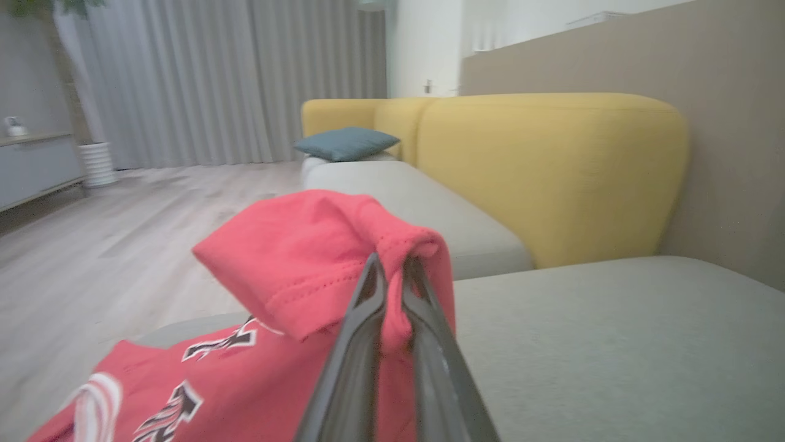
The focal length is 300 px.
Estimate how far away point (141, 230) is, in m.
1.658
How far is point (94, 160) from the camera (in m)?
2.413
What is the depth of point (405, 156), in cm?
183.5
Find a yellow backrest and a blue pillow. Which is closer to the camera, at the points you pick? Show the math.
Yellow backrest: at (565, 161), depth: about 66.4 cm
Blue pillow: at (350, 143), depth: about 167.7 cm
Compare the depths: 66.4 < 167.7
Closer to the camera: yellow backrest
